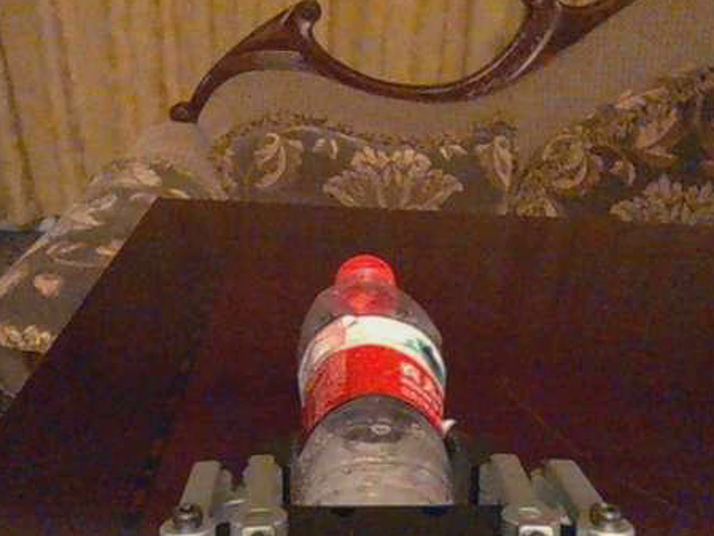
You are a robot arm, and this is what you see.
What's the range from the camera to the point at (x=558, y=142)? 1.48m.
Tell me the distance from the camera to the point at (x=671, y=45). 1.55m.
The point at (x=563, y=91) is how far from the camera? 1.61m.
